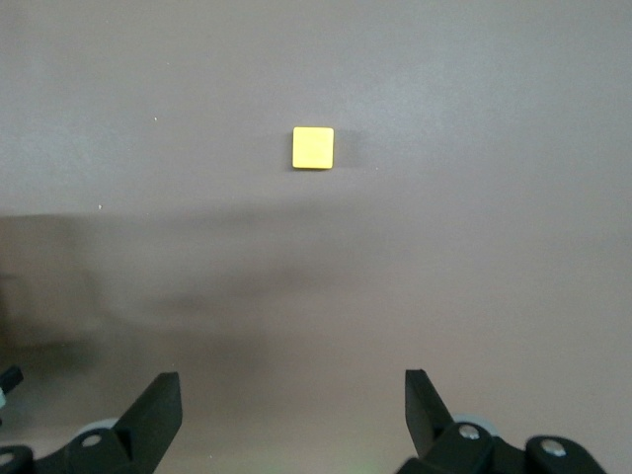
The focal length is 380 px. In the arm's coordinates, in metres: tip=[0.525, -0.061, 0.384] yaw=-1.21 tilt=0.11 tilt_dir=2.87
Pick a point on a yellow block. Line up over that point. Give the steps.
Yellow block: pixel (312, 150)
Spot straight below the gripper: (325, 225)
Offset right in the image ≈ -0.014 m
Offset up in the image ≈ 0.102 m
Image right, in the arm's axes = (cos(yaw), sin(yaw)) = (cos(-1.21), sin(-1.21)) = (0.353, -0.936)
Image up, in the arm's axes = (-sin(yaw), cos(yaw)) = (0.936, 0.353)
Move = offset right × image right + offset up × image up = -0.014 × (0.353, -0.936) + 0.102 × (0.936, 0.353) = (0.091, 0.049) m
Goal = tip + move = (0.525, -0.061) + (0.091, 0.049) = (0.616, -0.012) m
Distance to move = √(0.091² + 0.049²) = 0.103 m
Lined up before the move (within 0.02 m)? 0.103 ≥ 0.02, so no
